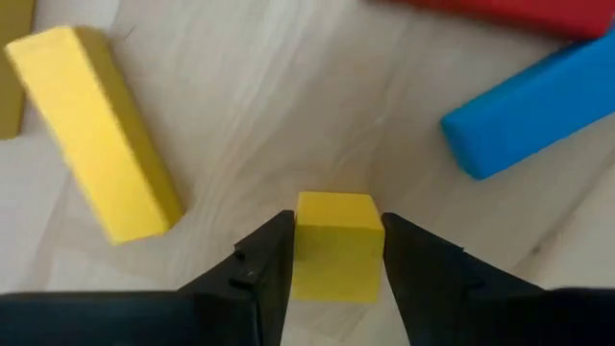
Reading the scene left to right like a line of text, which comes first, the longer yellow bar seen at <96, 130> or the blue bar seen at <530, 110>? the longer yellow bar
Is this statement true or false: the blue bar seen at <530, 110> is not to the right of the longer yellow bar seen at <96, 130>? false
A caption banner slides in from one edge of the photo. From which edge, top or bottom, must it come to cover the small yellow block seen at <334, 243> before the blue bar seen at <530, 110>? bottom
